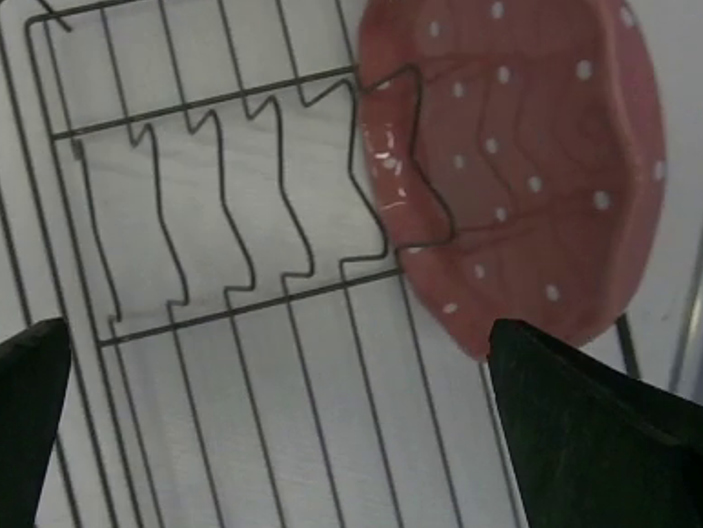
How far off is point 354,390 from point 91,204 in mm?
176

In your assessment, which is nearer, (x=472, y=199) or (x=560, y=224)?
(x=560, y=224)

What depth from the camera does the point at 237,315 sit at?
39.0 centimetres

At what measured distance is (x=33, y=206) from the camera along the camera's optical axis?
37.3 cm

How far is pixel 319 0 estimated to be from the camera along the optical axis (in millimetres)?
387

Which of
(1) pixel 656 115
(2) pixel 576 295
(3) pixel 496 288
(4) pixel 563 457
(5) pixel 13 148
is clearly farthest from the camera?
(5) pixel 13 148

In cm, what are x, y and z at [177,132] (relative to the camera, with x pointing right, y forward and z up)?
(-9.5, 38.1, 7.2)

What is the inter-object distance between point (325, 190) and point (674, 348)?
0.22 metres

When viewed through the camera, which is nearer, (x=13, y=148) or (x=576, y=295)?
(x=576, y=295)

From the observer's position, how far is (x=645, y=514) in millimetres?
89

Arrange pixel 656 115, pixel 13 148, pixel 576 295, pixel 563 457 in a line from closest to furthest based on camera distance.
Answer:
pixel 563 457, pixel 656 115, pixel 576 295, pixel 13 148

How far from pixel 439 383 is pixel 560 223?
16.0 centimetres

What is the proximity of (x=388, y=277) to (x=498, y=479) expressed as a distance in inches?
5.06

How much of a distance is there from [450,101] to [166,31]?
0.537ft

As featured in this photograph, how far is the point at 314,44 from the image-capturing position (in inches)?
15.26

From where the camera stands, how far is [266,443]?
39.5 centimetres

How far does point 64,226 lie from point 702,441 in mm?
352

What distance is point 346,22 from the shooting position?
0.39m

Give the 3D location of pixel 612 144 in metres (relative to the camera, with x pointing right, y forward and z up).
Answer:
(0.080, 0.226, 0.037)

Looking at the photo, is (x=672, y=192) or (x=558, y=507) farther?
(x=672, y=192)

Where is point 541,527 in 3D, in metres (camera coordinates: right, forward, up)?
(0.031, 0.124, -0.043)

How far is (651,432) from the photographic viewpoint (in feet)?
0.29

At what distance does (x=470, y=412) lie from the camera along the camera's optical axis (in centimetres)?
40.9
